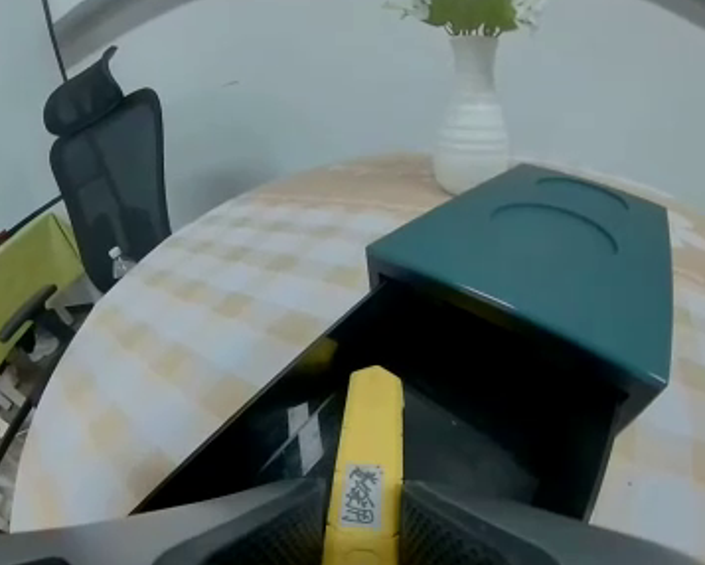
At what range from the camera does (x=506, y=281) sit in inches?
4.99

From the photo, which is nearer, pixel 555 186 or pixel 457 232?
pixel 457 232

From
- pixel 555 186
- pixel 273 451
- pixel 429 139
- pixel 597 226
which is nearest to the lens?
pixel 273 451

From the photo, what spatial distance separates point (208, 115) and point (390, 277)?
1231mm

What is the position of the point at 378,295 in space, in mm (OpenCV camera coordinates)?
(14, 7, 160)

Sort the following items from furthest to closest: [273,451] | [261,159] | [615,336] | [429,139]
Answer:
[261,159] > [429,139] > [273,451] > [615,336]

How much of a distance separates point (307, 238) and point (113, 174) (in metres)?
0.732

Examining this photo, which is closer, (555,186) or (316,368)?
(316,368)

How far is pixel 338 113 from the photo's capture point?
101.2cm

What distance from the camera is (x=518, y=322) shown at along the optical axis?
11.1 cm

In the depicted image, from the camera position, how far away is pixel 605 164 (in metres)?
0.843

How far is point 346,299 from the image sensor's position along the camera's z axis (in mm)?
243

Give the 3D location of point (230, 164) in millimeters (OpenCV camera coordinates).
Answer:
(-486, -479, 1148)

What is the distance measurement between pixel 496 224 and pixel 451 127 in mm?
234

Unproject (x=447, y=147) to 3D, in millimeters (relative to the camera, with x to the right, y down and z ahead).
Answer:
(115, -172, 355)

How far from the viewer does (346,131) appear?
104.3 cm

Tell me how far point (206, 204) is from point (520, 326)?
4.560 ft

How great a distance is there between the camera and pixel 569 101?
2.564 feet

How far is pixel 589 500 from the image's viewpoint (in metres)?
0.059

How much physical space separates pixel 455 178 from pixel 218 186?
1113 mm

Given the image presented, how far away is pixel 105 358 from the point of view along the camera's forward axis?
0.226 m

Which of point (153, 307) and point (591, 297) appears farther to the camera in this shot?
point (153, 307)

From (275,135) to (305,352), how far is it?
3.723 feet
